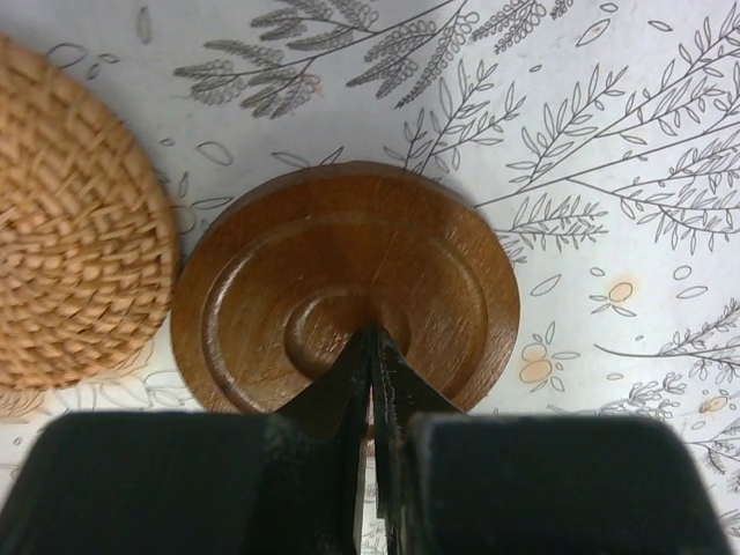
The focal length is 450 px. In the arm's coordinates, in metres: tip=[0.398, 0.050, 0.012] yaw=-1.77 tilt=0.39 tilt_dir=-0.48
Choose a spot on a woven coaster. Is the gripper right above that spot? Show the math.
Woven coaster: pixel (69, 220)
Where the gripper would land: (370, 329)
Offset right in the picture ≈ -0.080 m
Offset up in the picture ≈ 0.045 m
Picture right, in the arm's axes = (cos(yaw), sin(yaw)) = (cos(-1.77), sin(-1.77)) = (-0.198, -0.980)
Picture up, in the arm's axes = (-sin(yaw), cos(yaw)) = (0.980, -0.198)
Move = offset right × picture right + offset up × picture up = -0.080 × (-0.198, -0.980) + 0.045 × (0.980, -0.198) = (0.060, 0.069) m
New position = tip + move = (0.398, 0.050) + (0.060, 0.069) = (0.458, 0.119) m
Length of the move = √(0.060² + 0.069²) = 0.091 m
Lined up (within 0.02 m)? 0.091 ≥ 0.02, so no
